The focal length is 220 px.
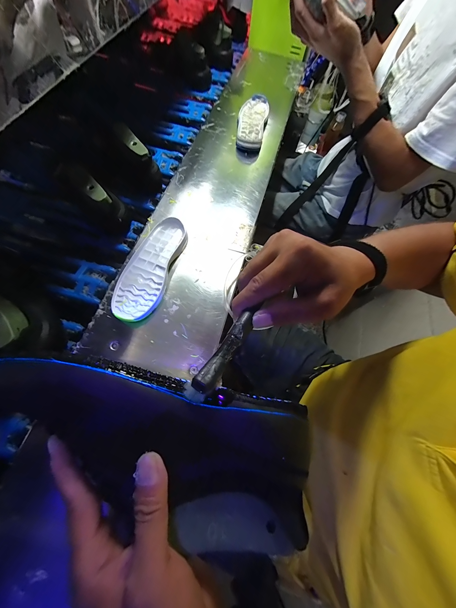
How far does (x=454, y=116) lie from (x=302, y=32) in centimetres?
30.9

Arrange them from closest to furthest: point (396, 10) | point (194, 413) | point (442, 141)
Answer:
point (194, 413) < point (442, 141) < point (396, 10)

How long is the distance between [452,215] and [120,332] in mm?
2526

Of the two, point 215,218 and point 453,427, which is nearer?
point 453,427

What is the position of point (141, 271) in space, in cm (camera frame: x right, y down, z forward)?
(-17.7, -6.6, 45.2)

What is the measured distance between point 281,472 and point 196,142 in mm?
757

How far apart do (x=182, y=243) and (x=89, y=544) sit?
1.461 feet

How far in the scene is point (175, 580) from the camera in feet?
0.442

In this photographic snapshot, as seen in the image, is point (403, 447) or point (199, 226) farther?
point (199, 226)

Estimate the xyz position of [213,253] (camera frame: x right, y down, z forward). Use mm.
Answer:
(-33, -113, 492)

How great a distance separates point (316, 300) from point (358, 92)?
493 mm

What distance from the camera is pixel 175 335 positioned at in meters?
0.416

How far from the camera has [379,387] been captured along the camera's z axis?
269 mm

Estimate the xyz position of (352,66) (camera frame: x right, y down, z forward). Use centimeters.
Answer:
(22.6, -43.2, 40.4)

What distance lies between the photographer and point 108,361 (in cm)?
17.2

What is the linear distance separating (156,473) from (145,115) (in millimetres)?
892

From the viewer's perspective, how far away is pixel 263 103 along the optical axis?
0.693 meters

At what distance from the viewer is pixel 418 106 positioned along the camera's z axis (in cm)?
43.5

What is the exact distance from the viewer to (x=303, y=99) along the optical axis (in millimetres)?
828

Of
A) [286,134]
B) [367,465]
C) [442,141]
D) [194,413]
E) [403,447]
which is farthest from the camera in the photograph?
[286,134]

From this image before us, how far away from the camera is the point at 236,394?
17.9 centimetres

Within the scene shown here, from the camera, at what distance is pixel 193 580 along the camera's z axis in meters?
0.147
